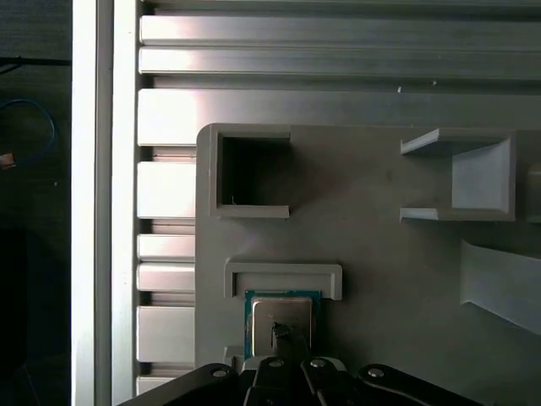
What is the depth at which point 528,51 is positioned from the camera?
0.593ft

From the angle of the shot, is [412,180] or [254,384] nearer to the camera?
[254,384]

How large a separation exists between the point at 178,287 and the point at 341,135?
120 millimetres

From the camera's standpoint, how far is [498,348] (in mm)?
177

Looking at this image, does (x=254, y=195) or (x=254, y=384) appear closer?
(x=254, y=384)

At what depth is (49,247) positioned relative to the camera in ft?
3.391

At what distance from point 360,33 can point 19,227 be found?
1.202 m

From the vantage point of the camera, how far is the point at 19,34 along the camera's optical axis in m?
1.033

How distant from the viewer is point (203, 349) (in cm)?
17.7

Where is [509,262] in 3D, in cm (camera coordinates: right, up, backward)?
(10.4, -2.4, -14.4)

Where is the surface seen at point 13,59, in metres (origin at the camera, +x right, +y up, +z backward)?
(-0.698, 0.399, -0.896)

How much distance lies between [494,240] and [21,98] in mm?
1297

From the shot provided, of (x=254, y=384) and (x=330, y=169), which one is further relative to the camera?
(x=330, y=169)

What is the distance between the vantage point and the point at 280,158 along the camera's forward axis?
0.175 meters

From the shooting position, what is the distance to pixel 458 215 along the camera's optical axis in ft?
0.446

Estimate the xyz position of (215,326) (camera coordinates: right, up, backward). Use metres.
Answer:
(-0.029, -0.063, -0.177)

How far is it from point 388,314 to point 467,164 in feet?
0.282

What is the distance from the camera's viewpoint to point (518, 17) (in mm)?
182

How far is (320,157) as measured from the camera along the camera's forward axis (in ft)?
0.575

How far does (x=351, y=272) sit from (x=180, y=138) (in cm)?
11.7

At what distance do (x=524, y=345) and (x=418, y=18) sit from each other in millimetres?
186
